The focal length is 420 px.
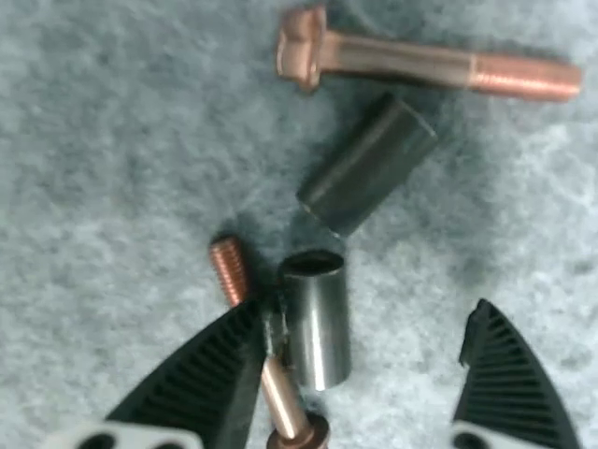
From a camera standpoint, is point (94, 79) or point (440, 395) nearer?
point (94, 79)

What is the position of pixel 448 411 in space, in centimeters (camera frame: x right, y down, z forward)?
(4.7, 6.4, 14.5)

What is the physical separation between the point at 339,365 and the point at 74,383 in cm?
8.9

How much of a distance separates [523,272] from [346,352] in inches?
2.32

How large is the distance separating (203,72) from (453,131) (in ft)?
0.223

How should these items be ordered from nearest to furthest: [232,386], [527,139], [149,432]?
1. [149,432]
2. [232,386]
3. [527,139]

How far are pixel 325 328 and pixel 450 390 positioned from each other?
0.054 m

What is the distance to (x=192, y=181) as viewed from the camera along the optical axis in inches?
4.67

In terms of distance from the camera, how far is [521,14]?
10.4 centimetres

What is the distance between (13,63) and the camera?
0.353 ft

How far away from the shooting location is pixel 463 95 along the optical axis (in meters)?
0.111

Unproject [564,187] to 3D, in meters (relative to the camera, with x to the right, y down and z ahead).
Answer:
(0.072, -0.010, 0.119)

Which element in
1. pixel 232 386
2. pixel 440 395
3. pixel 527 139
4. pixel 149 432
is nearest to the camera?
pixel 149 432

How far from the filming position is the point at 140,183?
0.119m

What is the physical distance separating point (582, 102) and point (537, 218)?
33 millimetres

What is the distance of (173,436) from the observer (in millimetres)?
73

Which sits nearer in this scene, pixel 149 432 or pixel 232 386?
pixel 149 432

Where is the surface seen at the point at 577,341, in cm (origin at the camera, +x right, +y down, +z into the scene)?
(8.7, 3.8, 13.6)

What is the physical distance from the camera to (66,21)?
105 mm

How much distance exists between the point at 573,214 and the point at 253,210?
92mm

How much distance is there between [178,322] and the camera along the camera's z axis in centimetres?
13.4

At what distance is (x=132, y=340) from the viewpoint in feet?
0.445
